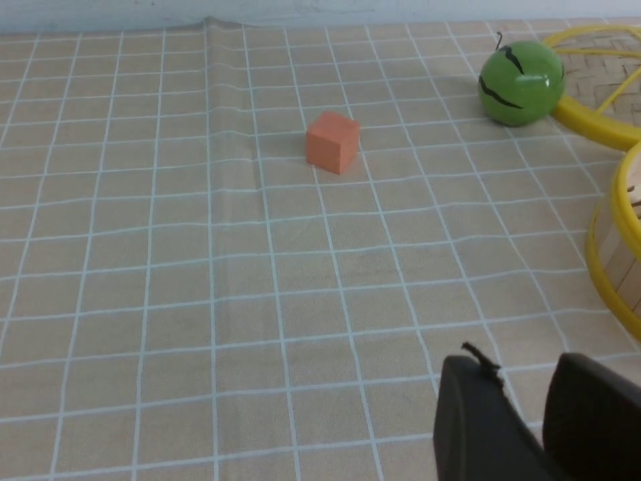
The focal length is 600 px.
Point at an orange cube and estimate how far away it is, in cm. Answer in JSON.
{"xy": [333, 142], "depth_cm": 50.6}
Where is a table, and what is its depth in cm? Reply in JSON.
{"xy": [51, 301], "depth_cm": 43.9}
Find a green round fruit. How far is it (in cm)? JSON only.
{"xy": [520, 83], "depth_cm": 53.6}
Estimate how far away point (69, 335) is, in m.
0.419
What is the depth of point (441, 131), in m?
0.572
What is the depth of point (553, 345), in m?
0.409
